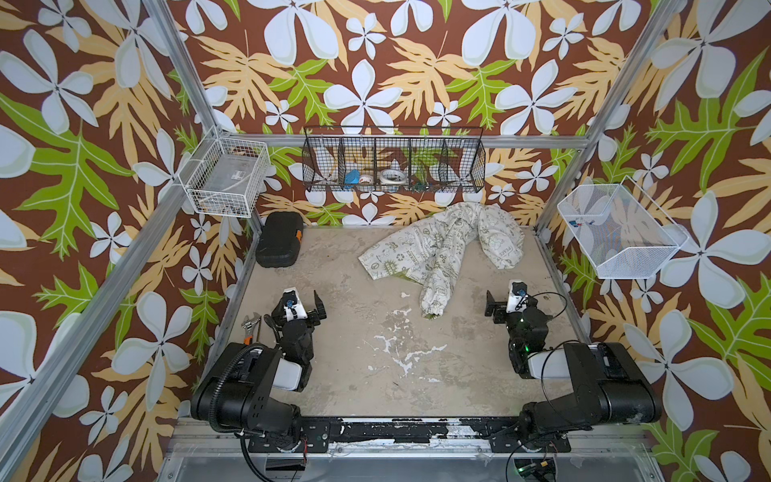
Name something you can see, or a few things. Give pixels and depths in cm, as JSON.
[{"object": "black tool case", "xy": [281, 235], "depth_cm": 112.4}]
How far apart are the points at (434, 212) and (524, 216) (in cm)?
38.7
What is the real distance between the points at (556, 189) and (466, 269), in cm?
46.2
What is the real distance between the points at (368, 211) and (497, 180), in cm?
51.2
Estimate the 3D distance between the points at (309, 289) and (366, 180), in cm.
43.2
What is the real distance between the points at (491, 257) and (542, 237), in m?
0.334
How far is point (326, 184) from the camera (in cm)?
110.4
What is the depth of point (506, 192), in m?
1.146
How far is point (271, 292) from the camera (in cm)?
103.1
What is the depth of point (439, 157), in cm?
98.1
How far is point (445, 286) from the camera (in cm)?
95.8
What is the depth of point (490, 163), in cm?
104.3
